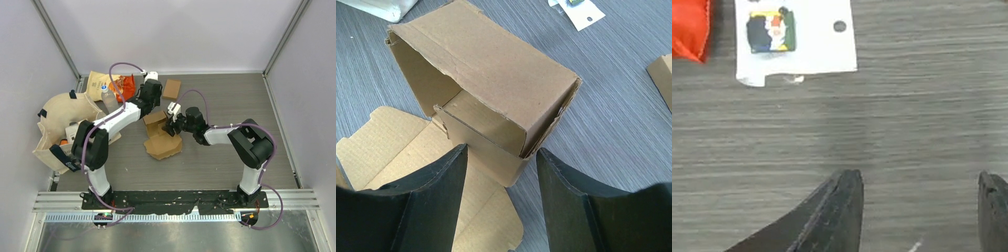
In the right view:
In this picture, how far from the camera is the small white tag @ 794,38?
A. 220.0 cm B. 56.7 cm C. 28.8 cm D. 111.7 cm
C.

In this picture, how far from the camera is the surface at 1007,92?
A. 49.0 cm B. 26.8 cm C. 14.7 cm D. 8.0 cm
B.

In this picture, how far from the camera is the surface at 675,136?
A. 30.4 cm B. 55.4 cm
A.

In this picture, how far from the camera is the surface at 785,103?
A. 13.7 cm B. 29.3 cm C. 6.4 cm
B.

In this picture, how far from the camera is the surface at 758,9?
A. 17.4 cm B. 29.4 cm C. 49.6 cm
B.

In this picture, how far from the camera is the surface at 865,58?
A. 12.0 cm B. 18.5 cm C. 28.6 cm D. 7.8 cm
C.

